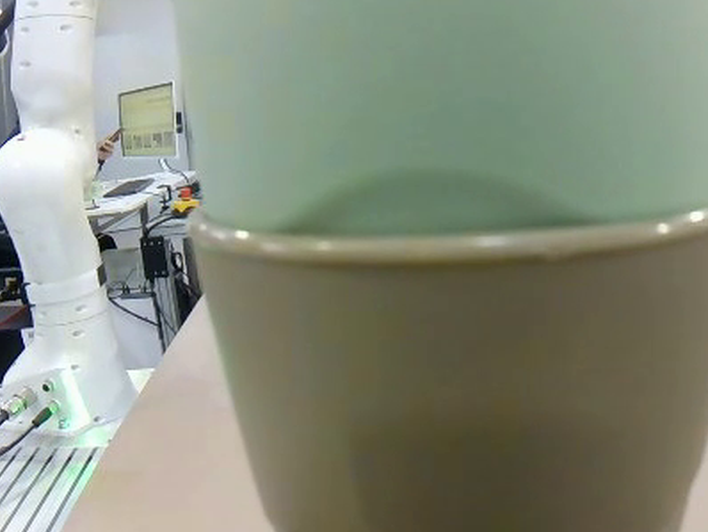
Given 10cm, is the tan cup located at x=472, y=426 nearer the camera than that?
Yes.
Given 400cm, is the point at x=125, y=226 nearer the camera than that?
Yes.
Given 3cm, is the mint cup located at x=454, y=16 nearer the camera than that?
No.
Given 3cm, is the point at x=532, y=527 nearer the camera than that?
No.
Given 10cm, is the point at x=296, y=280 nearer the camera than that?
Yes.
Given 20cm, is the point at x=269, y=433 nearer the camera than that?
Yes.
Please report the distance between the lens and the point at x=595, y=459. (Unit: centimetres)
6.2
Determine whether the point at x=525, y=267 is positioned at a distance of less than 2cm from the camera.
No.
